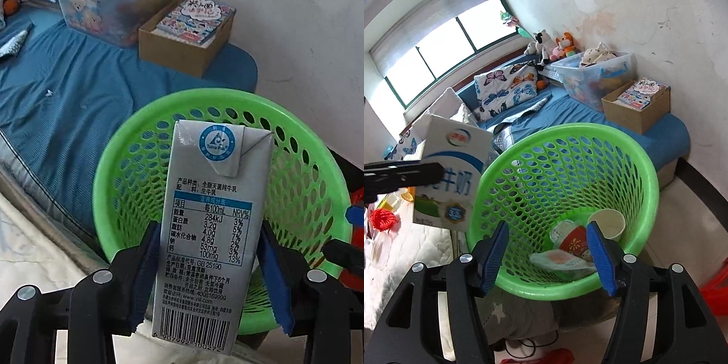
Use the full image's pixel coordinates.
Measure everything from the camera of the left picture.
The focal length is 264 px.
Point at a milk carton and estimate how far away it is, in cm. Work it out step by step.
Position in the image: (212, 234)
Edge pixels: (161, 230), (257, 244)
Apparent size = sqrt((257 - 161)^2 + (244 - 230)^2) = 97 px
Physical size ≈ 4.0 cm
Depth = focal length * physical size / apparent size = 264 * 4.0 / 97 = 10.9 cm
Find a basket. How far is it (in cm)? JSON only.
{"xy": [117, 151], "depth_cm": 25.5}
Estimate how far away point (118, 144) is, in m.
0.26
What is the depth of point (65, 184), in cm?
52.2
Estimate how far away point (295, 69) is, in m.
0.80
